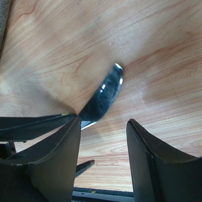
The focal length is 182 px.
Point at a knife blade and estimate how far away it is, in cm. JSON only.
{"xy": [105, 95], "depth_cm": 17.6}
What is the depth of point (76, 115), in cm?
21.4
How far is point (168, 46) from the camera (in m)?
0.130
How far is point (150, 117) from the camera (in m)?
0.170
